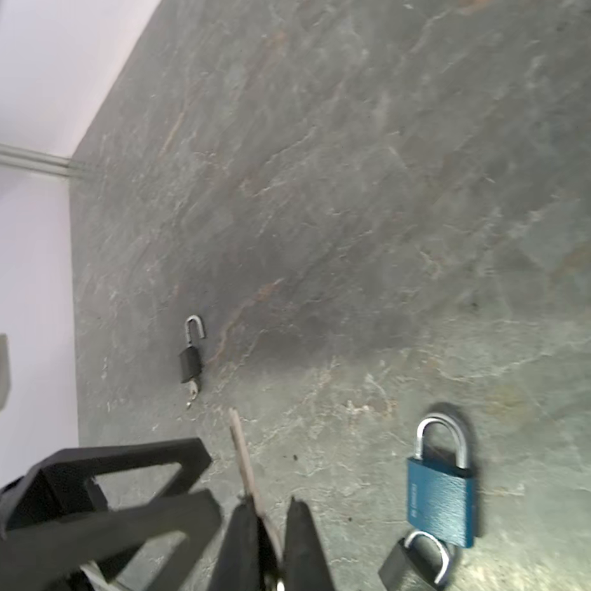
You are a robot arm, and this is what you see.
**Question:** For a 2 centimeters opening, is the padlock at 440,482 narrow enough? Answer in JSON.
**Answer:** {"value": false}

